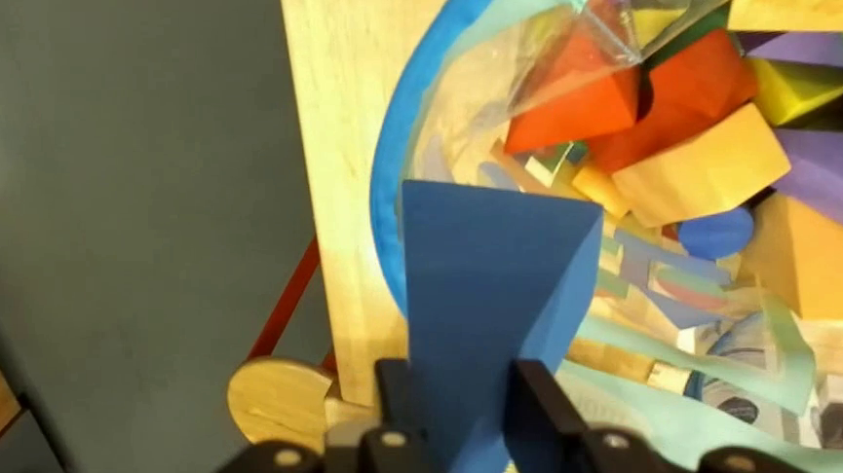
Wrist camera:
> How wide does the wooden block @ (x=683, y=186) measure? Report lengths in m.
0.040
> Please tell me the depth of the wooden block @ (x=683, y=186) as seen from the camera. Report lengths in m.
0.357
